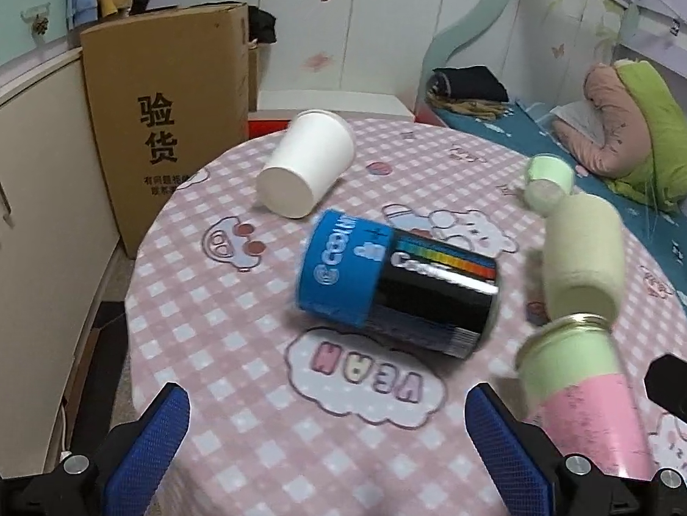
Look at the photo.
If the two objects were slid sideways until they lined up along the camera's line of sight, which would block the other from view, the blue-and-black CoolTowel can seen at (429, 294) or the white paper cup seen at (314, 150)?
the blue-and-black CoolTowel can
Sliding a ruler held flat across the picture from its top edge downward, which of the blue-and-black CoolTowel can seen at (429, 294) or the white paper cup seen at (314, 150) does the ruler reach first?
the white paper cup
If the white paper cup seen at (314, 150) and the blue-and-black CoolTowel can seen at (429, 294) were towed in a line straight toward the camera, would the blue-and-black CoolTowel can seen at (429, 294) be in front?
yes
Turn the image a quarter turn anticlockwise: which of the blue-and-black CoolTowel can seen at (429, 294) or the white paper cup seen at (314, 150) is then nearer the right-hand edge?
the blue-and-black CoolTowel can
